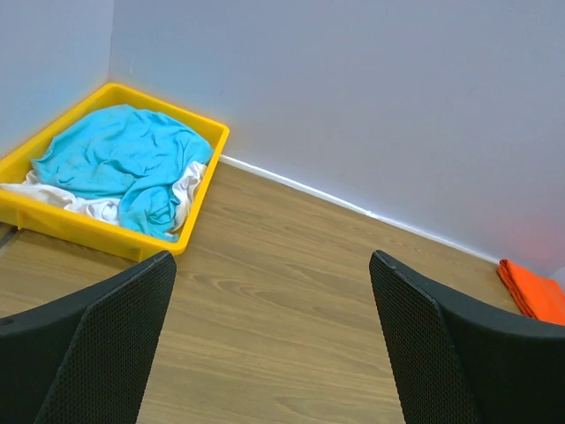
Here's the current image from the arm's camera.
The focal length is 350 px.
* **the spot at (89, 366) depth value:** 3 inches
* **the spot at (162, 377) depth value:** 15 inches
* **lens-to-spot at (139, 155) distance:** 23 inches
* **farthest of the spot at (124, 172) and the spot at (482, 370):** the spot at (124, 172)
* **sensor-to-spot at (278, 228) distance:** 25 inches
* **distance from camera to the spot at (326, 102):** 27 inches
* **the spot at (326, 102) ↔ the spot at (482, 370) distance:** 26 inches
